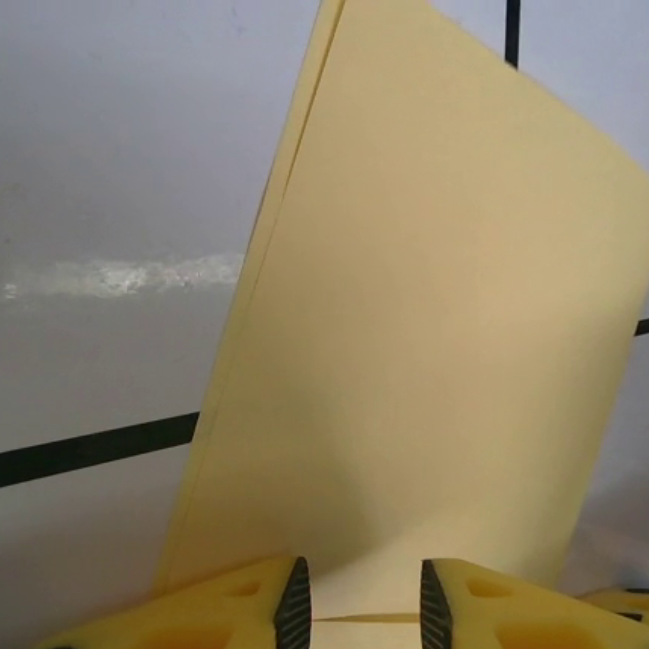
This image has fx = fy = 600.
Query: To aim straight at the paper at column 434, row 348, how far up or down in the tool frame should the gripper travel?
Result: Go 2.8 centimetres up.
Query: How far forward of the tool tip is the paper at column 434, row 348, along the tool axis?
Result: It's 2.8 centimetres.
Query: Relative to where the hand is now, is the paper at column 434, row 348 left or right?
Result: The paper at column 434, row 348? right.
